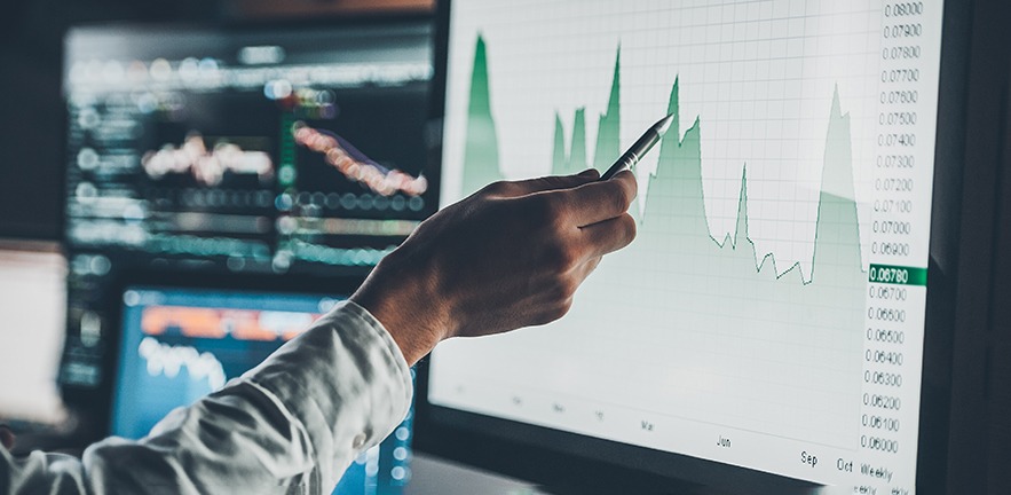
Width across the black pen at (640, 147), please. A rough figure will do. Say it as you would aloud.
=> eleven millimetres
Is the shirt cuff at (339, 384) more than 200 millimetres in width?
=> no
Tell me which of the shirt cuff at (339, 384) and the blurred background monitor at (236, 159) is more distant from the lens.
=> the blurred background monitor
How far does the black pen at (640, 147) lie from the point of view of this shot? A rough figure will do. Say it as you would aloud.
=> eight hundred sixty-nine millimetres
